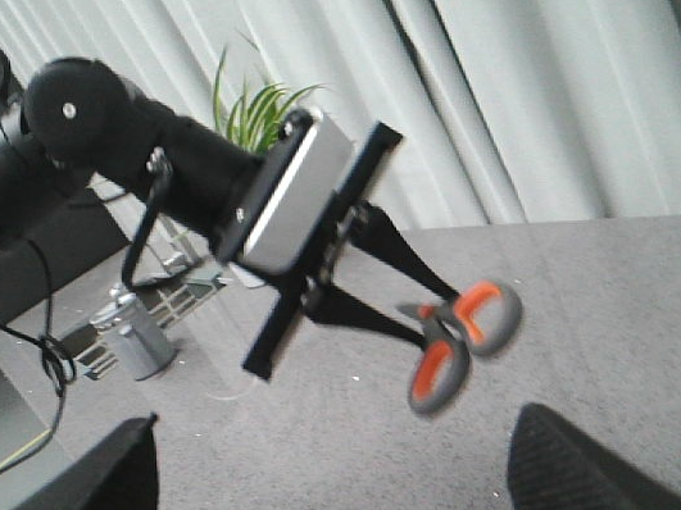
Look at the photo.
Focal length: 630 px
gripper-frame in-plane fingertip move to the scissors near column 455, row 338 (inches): right by 3, down by 3
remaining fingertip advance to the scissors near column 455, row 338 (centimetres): 21
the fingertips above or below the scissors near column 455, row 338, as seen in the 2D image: below
